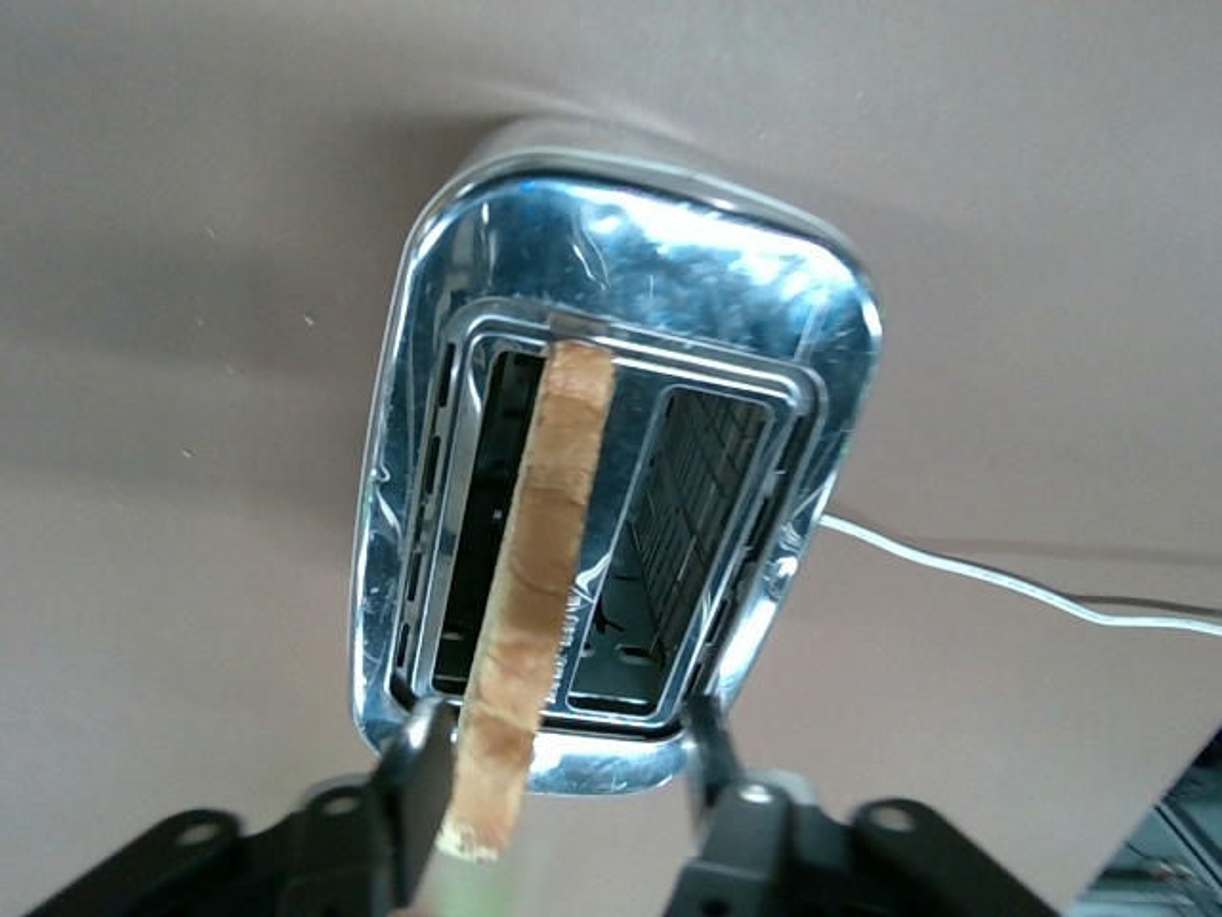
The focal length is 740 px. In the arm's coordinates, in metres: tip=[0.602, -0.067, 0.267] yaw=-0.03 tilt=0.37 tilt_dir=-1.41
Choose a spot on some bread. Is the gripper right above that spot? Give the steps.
Bread: pixel (537, 562)
Spot straight below the gripper: (564, 657)
Error right in the picture ≈ -0.007 m
Error up in the picture ≈ 0.019 m
Picture right, in the arm's axes = (cos(yaw), sin(yaw)) = (cos(-0.03), sin(-0.03)) = (1.000, -0.030)
Picture up, in the arm's axes = (-sin(yaw), cos(yaw)) = (0.030, 1.000)
Move = error right × picture right + error up × picture up = -0.007 × (1.000, -0.030) + 0.019 × (0.030, 1.000) = (-0.006, 0.019) m
Goal = tip + move = (0.602, -0.067) + (-0.006, 0.019) = (0.596, -0.048) m
Distance to move = √((-0.006)² + 0.019²) = 0.01992 m
Lined up (within 0.02 m)? 0.01992 < 0.02, so yes
